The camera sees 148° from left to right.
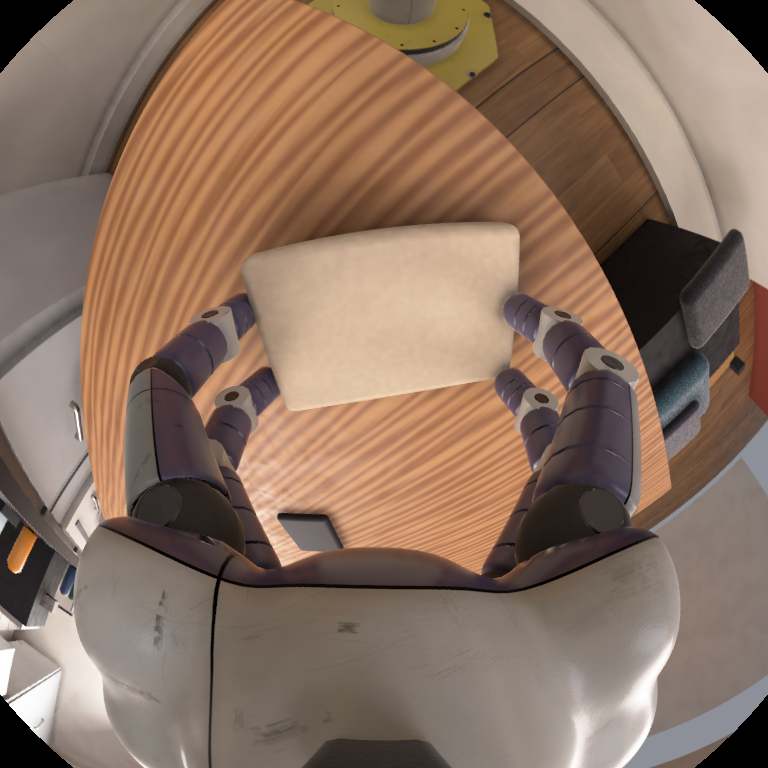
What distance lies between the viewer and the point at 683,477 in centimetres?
178.6

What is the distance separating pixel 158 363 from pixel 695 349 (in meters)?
1.17

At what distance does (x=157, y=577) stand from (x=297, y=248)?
0.546 ft

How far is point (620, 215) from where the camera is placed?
2.363ft

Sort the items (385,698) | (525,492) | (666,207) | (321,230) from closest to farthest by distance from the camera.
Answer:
1. (385,698)
2. (525,492)
3. (321,230)
4. (666,207)

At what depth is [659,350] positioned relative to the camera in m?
0.57

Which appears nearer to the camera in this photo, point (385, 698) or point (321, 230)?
point (385, 698)

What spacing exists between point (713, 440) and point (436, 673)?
344.0 cm

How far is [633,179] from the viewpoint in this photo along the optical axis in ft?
2.06

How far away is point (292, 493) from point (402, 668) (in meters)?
0.38

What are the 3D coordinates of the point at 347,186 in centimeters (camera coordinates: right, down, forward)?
(-2.4, -13.1, 16.7)

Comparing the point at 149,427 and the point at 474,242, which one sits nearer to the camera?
the point at 149,427

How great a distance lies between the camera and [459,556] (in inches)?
19.14

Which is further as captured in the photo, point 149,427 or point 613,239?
point 613,239

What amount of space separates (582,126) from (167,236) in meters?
1.17

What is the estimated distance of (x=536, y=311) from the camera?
0.509 feet

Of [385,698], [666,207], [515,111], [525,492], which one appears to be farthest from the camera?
[666,207]

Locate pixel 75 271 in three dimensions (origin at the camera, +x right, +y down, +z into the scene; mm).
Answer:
(-684, -249, 368)

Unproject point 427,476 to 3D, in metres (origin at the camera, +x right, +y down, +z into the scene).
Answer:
(0.051, 0.108, 0.334)

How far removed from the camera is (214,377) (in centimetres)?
25.6

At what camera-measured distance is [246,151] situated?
147 millimetres

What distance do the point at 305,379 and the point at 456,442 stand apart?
175mm

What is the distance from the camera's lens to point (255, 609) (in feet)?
0.11
